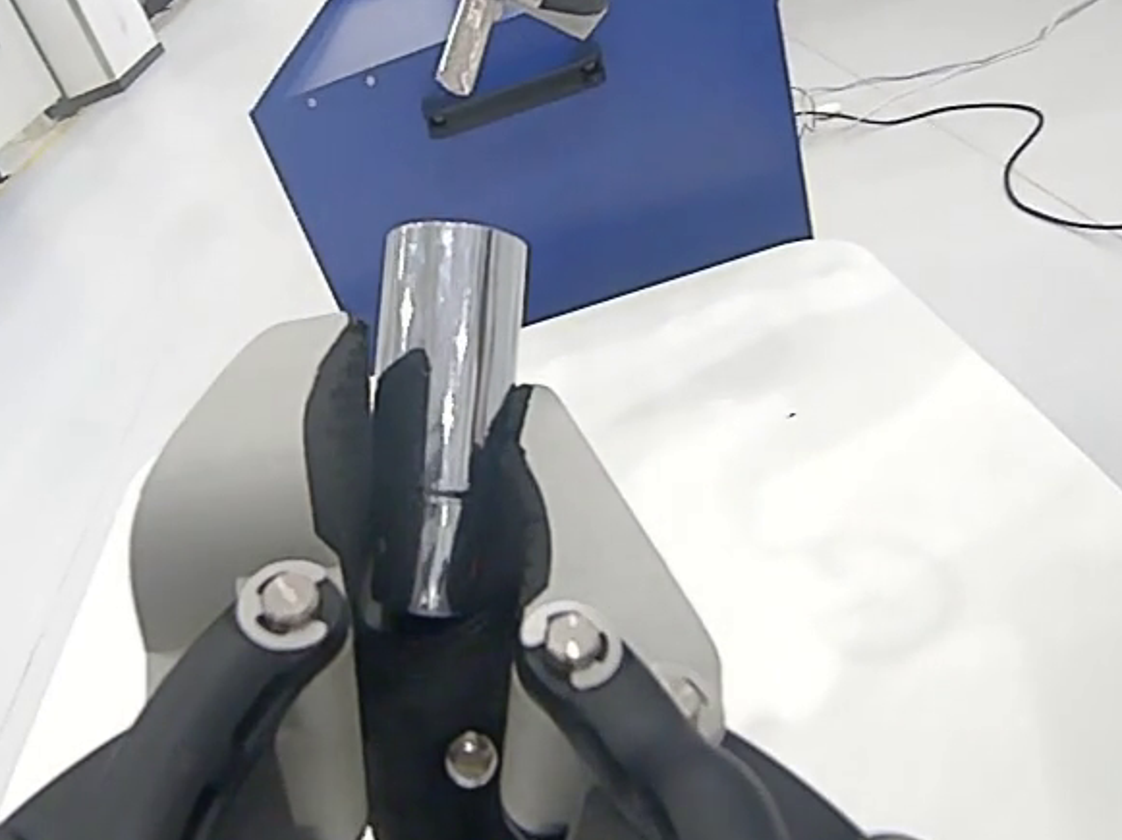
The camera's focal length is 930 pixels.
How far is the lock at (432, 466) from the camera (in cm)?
11.9
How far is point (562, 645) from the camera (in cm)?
8.8
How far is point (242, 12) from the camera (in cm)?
645.1
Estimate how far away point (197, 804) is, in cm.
7.2
